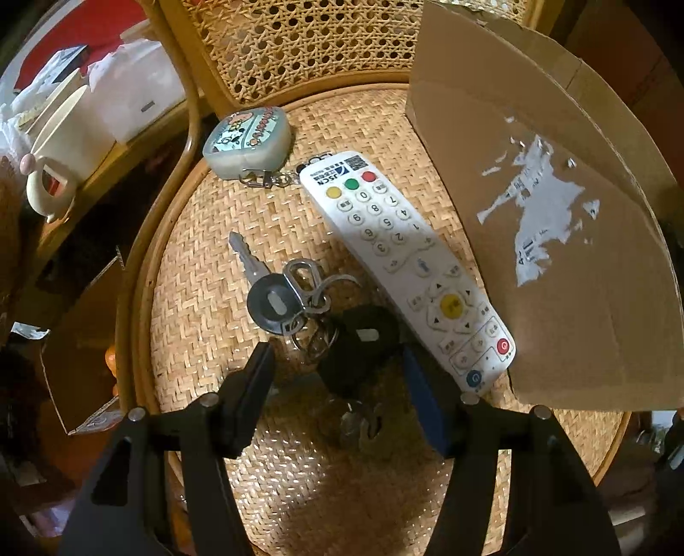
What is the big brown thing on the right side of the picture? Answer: A piece of cardboard
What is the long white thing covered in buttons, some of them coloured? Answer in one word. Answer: Remote
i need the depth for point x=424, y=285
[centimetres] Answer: 12.3
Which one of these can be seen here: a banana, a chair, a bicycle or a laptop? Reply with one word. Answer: Chair
